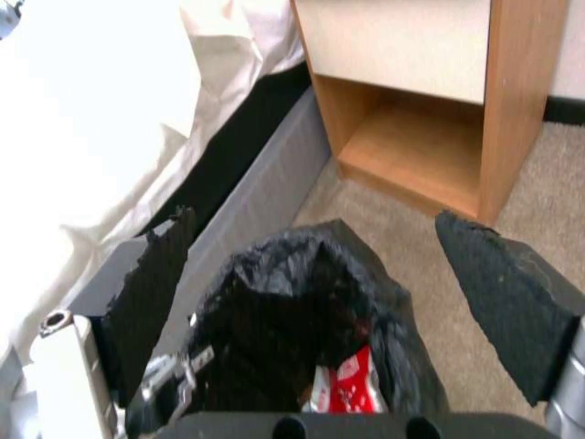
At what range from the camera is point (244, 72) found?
582mm

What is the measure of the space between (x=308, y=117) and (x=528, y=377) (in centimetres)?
79.5

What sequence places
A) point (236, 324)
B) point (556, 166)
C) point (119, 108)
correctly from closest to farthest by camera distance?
point (236, 324) < point (119, 108) < point (556, 166)

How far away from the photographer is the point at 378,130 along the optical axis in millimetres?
835

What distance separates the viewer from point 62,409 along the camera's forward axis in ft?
0.199

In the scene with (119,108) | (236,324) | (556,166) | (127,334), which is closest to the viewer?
(127,334)

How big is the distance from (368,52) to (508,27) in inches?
8.25

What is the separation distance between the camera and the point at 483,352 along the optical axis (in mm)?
540

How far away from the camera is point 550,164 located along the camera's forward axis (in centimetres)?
66.9

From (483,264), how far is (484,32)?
407 millimetres

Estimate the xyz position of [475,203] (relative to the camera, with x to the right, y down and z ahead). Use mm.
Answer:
(379, -27, 616)

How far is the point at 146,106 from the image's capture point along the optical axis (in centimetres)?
46.5

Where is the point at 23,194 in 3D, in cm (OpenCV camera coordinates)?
(-38.7, -2.8, 42.1)

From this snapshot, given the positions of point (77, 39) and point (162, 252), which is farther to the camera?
point (77, 39)

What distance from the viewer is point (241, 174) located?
75.5 cm

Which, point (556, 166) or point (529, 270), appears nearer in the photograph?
point (529, 270)

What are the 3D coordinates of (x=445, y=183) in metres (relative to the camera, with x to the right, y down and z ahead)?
(0.341, -0.063, 0.665)

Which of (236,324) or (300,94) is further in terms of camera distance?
(300,94)

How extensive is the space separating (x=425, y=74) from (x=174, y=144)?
0.445m

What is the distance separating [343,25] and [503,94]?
27.6 centimetres

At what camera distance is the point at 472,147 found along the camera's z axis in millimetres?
683

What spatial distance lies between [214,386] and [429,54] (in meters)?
0.474

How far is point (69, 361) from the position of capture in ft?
0.210
